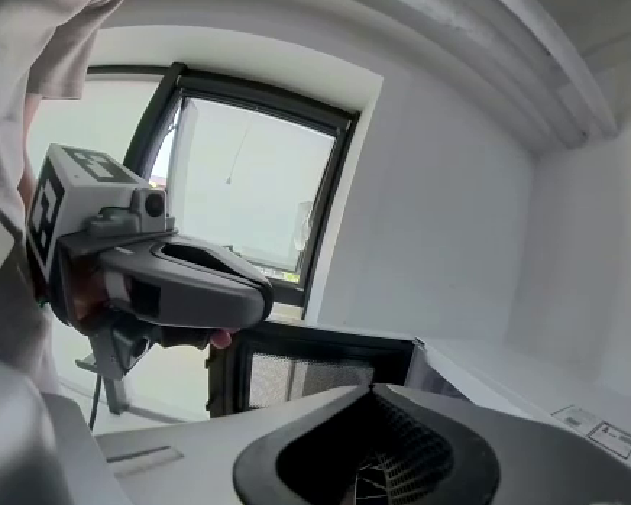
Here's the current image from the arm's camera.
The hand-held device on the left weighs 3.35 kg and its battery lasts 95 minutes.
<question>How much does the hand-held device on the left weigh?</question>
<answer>The hand-held device on the left weighs 3.35 kg.</answer>
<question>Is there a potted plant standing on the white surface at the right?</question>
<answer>No, there isn't.</answer>
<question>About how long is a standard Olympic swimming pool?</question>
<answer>50 metres</answer>
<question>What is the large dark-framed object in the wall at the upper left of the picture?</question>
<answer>A window</answer>
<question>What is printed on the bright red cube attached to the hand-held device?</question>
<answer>The cube isn't red; it is white with black square marker patterns on it.</answer>
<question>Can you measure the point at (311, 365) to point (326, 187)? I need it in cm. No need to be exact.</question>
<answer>I get 82 cm.</answer>
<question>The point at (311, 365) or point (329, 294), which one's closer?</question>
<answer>The point at (311, 365) is closest.</answer>
